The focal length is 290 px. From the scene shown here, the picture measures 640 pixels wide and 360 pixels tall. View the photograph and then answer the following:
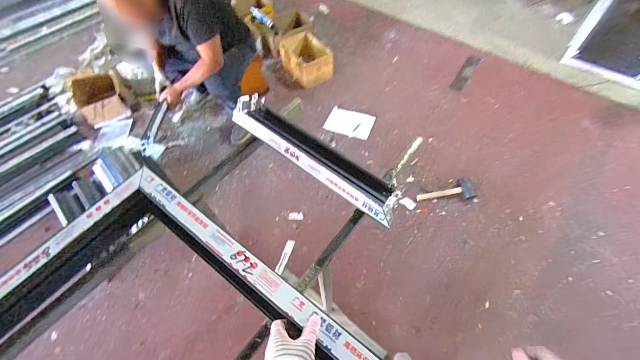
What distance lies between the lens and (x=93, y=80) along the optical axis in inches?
82.15

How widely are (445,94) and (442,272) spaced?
130.7 centimetres

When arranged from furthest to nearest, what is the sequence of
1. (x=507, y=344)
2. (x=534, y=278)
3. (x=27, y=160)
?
(x=27, y=160), (x=534, y=278), (x=507, y=344)

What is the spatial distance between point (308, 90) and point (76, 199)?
1.608 meters

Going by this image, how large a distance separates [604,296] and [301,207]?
1563 mm

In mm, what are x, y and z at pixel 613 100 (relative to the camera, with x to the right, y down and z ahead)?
(2010, -544, 2000)

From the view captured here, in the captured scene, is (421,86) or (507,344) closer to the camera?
(507,344)

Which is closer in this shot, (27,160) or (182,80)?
(182,80)

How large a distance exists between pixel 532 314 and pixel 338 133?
1.413m

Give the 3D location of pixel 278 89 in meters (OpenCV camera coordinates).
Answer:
(-0.310, -0.680, 2.191)

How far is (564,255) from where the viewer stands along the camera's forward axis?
1.489 m

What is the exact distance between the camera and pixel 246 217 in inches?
64.91

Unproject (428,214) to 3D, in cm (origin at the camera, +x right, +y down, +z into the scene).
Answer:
(60.3, 19.2, 162.8)

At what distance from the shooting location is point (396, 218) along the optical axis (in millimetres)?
1628

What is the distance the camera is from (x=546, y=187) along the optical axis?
1663mm

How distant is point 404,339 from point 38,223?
234.7 centimetres

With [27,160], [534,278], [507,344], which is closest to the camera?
[507,344]

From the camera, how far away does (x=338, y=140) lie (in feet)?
6.403

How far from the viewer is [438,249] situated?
5.012 feet

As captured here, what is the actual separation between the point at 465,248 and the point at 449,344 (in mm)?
475

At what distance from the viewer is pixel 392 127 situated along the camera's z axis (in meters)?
1.915

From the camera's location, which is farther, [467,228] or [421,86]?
[421,86]

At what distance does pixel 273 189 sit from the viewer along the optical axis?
1.760m
